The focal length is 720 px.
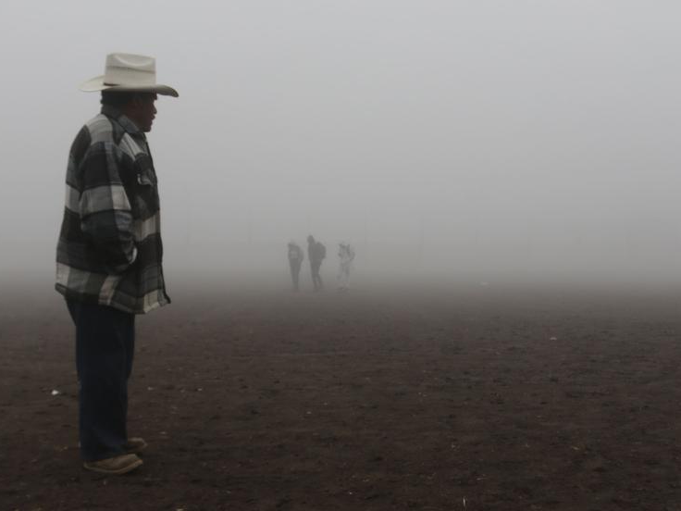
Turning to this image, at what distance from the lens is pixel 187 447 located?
5009 mm

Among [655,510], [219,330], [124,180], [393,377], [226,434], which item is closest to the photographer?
[655,510]

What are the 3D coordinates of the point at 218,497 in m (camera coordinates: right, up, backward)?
(-0.67, -1.34, -3.97)

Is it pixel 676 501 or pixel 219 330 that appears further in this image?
pixel 219 330

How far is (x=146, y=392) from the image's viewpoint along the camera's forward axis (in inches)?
277

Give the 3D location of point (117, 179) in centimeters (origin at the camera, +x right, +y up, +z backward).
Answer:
(-134, 46, -430)

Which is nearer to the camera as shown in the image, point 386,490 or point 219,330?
point 386,490

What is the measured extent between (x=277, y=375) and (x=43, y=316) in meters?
10.6

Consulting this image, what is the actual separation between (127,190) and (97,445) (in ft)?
5.19

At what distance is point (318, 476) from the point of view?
4.36 m

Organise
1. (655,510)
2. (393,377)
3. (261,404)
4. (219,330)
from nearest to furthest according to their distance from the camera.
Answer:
(655,510), (261,404), (393,377), (219,330)

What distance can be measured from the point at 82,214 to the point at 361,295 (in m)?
22.0

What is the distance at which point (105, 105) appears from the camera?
4.63 meters

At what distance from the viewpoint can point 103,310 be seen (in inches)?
173

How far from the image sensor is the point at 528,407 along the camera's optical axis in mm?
6224

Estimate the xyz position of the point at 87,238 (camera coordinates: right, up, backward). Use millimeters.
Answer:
(-1523, 103, -4320)

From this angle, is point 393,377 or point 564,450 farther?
point 393,377

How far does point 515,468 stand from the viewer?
446cm

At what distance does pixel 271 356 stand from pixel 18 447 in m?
4.93

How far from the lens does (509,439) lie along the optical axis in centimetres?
515

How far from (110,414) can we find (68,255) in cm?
101

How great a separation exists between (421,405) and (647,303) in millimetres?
17012

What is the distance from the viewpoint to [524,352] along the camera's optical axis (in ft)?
32.8
